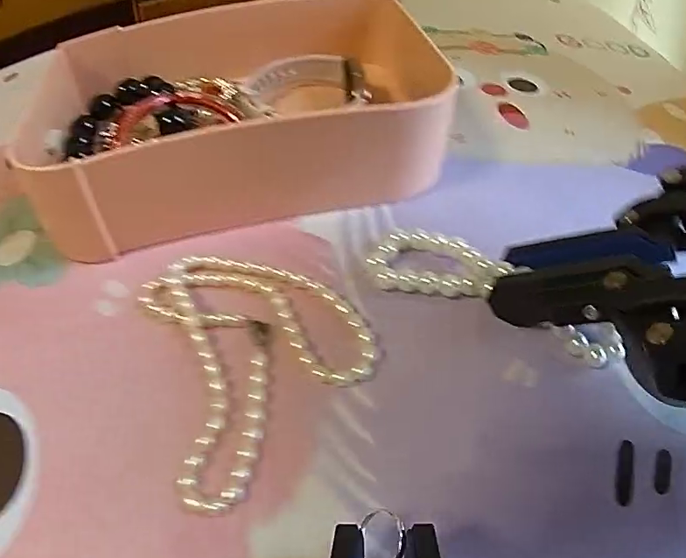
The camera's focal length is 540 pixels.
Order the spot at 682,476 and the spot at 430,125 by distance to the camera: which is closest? the spot at 682,476
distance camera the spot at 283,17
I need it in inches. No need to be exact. 10in
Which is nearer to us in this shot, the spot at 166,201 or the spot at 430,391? the spot at 430,391
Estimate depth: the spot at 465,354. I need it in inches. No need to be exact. 7in
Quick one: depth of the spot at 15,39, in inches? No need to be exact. 28in
